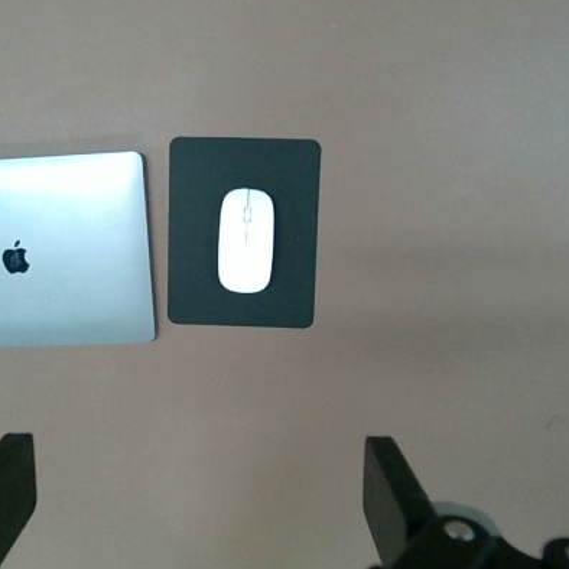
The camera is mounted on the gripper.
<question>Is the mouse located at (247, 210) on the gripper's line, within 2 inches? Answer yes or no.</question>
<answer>no</answer>
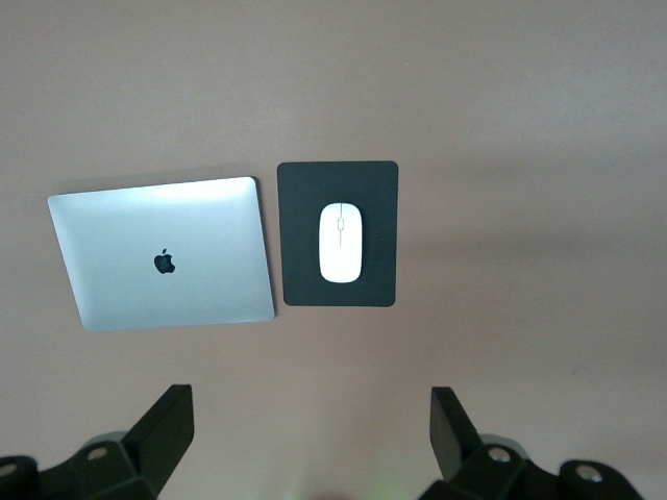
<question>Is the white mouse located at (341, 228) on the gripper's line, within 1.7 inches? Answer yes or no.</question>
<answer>no</answer>
